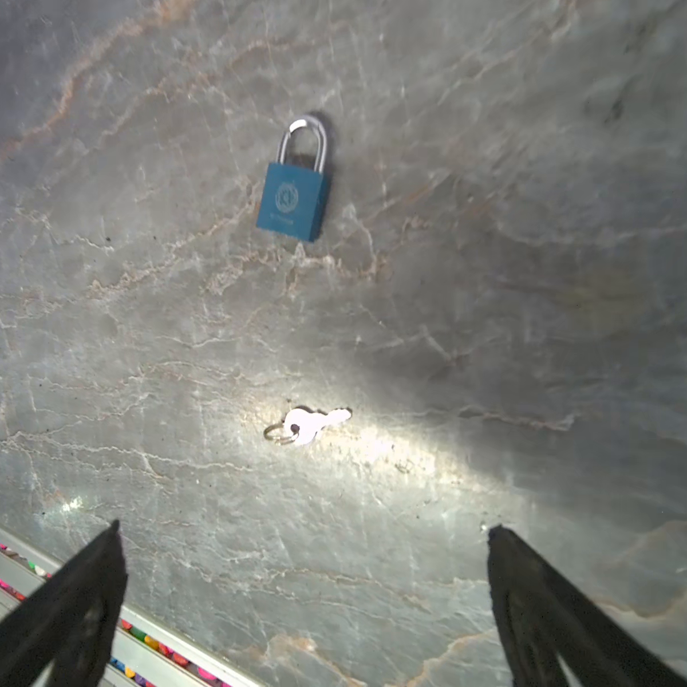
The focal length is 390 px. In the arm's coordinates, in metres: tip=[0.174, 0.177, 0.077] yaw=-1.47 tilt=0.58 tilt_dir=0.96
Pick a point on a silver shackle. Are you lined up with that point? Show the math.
Silver shackle: pixel (308, 122)
Going straight down, the gripper lands at: (375, 449)
Gap right in the picture ≈ -0.028 m
Gap up in the picture ≈ 0.119 m
Picture right, in the arm's axes = (cos(yaw), sin(yaw)) = (cos(-1.47), sin(-1.47)) = (0.101, -0.995)
Picture up, in the arm's axes = (-sin(yaw), cos(yaw)) = (0.995, 0.101)
Move = gap right × picture right + gap up × picture up = -0.028 × (0.101, -0.995) + 0.119 × (0.995, 0.101) = (0.116, 0.040) m
New position = tip + move = (0.174, 0.177) + (0.116, 0.040) = (0.290, 0.217) m
Distance to move = √(0.116² + 0.040²) = 0.123 m
Lined up (within 0.02 m)? 0.123 ≥ 0.02, so no
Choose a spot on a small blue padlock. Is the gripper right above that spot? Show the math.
Small blue padlock: pixel (293, 196)
Going straight down, the gripper lands at: (375, 449)
Gap right in the picture ≈ -0.030 m
Gap up in the picture ≈ 0.092 m
Picture right, in the arm's axes = (cos(yaw), sin(yaw)) = (cos(-1.47), sin(-1.47)) = (0.101, -0.995)
Picture up, in the arm's axes = (-sin(yaw), cos(yaw)) = (0.995, 0.101)
Move = gap right × picture right + gap up × picture up = -0.030 × (0.101, -0.995) + 0.092 × (0.995, 0.101) = (0.089, 0.039) m
New position = tip + move = (0.174, 0.177) + (0.089, 0.039) = (0.263, 0.216) m
Distance to move = √(0.089² + 0.039²) = 0.097 m
Lined up (within 0.02 m)? 0.097 ≥ 0.02, so no
